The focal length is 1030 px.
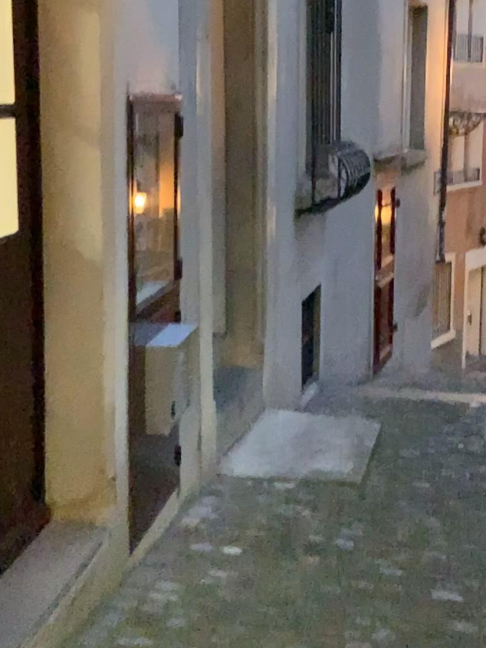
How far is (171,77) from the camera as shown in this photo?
3648mm

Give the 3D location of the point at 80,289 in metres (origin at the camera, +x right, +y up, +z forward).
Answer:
(-0.48, 0.10, 3.06)

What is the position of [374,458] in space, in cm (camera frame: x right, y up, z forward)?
(60, -61, 473)

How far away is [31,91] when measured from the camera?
2.96 metres

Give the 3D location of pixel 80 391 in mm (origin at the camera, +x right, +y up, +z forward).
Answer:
(-481, -197, 3111)

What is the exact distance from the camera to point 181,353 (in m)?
3.85

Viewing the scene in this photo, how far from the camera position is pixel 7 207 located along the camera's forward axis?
317 cm

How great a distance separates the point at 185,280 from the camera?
389 cm

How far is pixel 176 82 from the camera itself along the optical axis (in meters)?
3.70

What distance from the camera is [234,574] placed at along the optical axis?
3435 millimetres

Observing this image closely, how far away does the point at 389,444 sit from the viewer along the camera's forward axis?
4.96m

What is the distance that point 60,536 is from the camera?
315 cm
